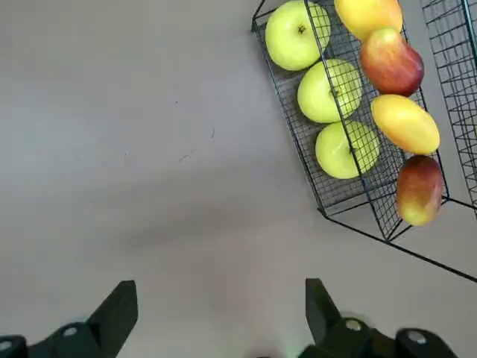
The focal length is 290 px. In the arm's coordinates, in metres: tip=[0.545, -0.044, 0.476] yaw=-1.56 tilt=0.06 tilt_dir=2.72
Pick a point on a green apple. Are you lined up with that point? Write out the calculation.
Green apple: pixel (317, 102)
Spot straight below the gripper: (241, 169)
Offset right in the picture ≈ 0.132 m
Offset up in the picture ≈ 0.128 m
Picture right, in the arm's axes = (cos(yaw), sin(yaw)) = (cos(-1.56), sin(-1.56)) = (0.011, -1.000)
Picture up, in the arm's axes = (-sin(yaw), cos(yaw)) = (1.000, 0.011)
Move = offset right × picture right + offset up × picture up = 0.132 × (0.011, -1.000) + 0.128 × (1.000, 0.011) = (0.129, -0.131) m
New position = tip + move = (0.545, -0.044) + (0.129, -0.131) = (0.674, -0.175) m
Distance to move = √(0.129² + (-0.131)²) = 0.184 m
Lined up (within 0.02 m)? 0.184 ≥ 0.02, so no
